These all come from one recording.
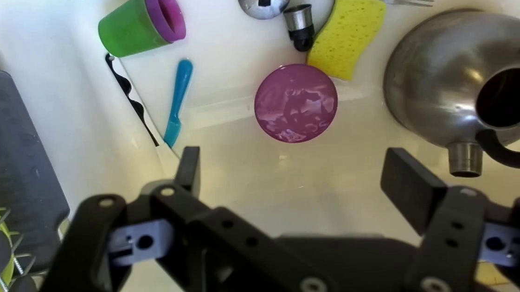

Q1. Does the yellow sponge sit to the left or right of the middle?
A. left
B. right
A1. B. right

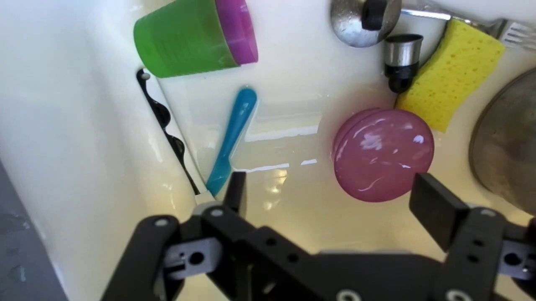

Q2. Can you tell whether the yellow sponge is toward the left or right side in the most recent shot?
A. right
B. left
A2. A. right

